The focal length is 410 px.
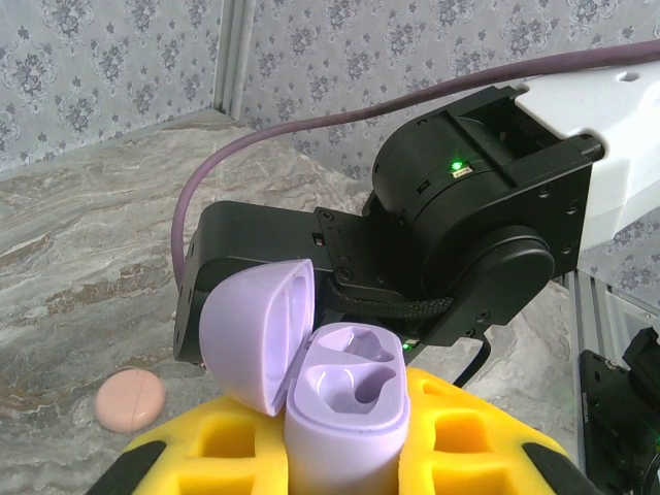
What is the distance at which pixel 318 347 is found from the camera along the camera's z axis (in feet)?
0.27

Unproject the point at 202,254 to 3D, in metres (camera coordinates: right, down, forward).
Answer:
(-0.049, 0.002, 0.148)

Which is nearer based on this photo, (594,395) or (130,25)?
(594,395)

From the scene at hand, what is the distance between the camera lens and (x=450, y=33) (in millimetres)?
622

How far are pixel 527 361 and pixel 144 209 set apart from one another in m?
0.51

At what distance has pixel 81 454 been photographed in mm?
289

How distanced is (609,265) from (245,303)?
0.78 metres

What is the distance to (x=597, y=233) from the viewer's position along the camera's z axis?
0.530ft

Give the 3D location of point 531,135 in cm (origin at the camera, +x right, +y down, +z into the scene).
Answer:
(7.6, -4.3, 15.5)

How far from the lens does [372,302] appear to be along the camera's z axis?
160 mm

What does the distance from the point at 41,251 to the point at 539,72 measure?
0.47 meters

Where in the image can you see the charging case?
(345, 414)

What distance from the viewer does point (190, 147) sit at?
650 mm

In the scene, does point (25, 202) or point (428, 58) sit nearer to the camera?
point (25, 202)

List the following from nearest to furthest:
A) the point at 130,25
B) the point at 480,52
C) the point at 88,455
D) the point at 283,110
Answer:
1. the point at 88,455
2. the point at 130,25
3. the point at 480,52
4. the point at 283,110

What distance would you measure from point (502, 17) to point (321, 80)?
1.036 ft

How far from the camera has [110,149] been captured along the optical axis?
1.920 ft

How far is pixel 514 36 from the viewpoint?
58.8 centimetres
